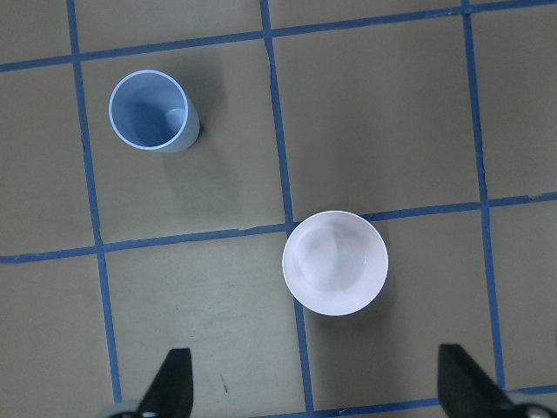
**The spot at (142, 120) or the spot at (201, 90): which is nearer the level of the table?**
spot at (201, 90)

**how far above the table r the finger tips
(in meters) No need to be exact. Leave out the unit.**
0.35

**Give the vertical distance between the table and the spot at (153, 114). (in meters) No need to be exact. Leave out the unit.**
0.02

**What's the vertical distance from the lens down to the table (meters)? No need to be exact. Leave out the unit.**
0.51

